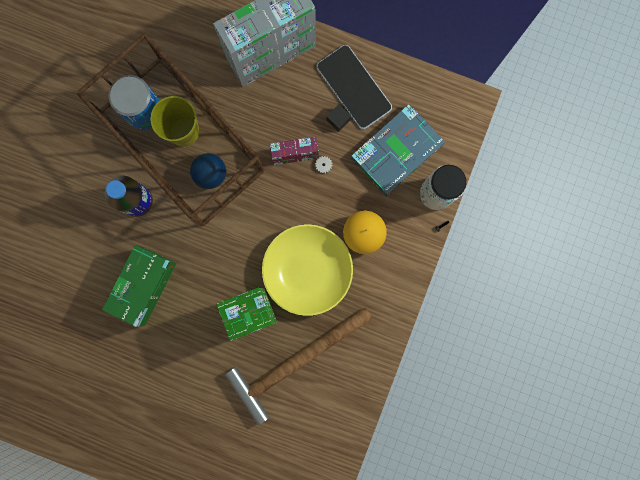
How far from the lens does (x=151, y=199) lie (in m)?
1.397

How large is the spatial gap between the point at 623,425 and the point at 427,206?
3.525ft

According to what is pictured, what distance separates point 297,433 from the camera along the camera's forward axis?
1.373 metres

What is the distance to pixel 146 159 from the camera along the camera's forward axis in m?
1.408

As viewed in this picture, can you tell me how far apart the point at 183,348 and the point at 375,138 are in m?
0.531

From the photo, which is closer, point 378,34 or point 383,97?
point 383,97

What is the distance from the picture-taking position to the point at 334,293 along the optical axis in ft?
4.518

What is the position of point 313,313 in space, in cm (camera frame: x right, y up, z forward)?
(-1.2, -13.4, 135.6)

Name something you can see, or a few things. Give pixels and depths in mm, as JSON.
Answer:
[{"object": "hammer", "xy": [290, 366], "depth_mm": 1358}, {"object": "can", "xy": [133, 100], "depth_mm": 1312}]

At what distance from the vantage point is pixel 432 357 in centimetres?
206.1

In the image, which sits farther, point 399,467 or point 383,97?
point 399,467

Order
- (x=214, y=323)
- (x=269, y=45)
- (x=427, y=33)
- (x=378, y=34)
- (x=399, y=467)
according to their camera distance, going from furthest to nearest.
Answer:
1. (x=399, y=467)
2. (x=378, y=34)
3. (x=427, y=33)
4. (x=214, y=323)
5. (x=269, y=45)

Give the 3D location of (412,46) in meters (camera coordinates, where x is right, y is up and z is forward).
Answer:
(0.225, 0.471, 1.812)

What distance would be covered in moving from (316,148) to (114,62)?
382mm

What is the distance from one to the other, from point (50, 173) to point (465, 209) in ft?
3.762

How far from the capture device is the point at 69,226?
140.4 centimetres

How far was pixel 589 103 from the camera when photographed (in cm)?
211.8

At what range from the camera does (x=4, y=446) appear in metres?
1.348
